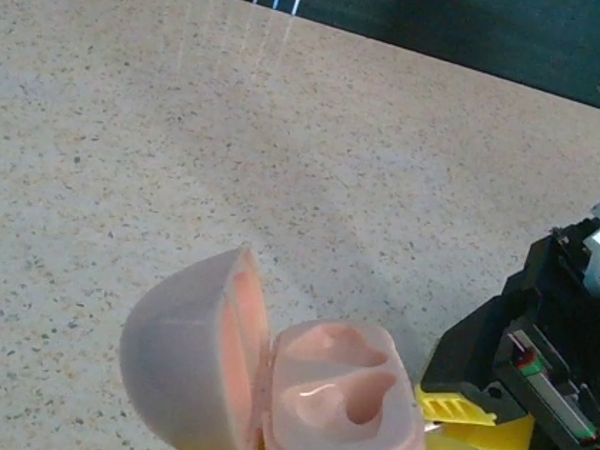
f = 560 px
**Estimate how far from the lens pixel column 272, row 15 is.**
Approx. 20 in.

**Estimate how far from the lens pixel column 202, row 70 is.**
Approx. 17 in.

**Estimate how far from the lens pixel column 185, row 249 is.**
Approx. 12 in.

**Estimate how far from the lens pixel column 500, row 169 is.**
Approx. 19 in.

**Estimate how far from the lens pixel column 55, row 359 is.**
Approx. 10 in.

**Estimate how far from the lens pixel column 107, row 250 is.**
Approx. 12 in.

